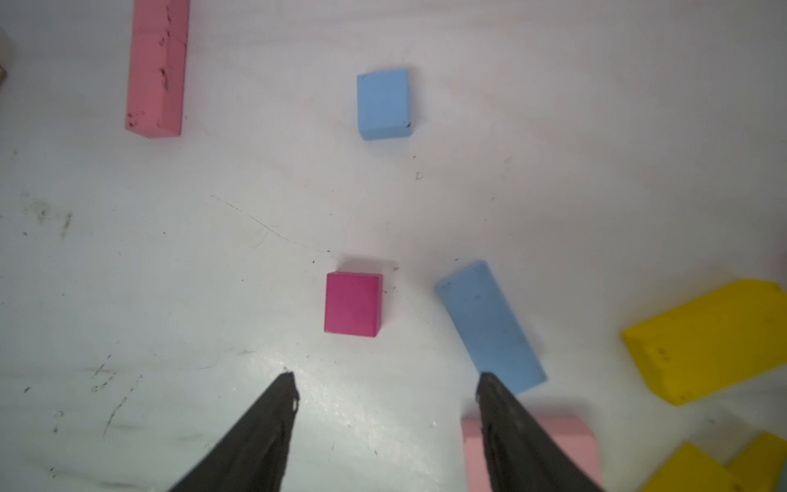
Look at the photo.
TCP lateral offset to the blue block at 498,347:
Right by 2.2 in.
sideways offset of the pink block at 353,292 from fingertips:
Left by 0.7 in.
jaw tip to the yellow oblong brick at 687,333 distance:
5.4 in.
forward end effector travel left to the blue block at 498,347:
1.4 in.
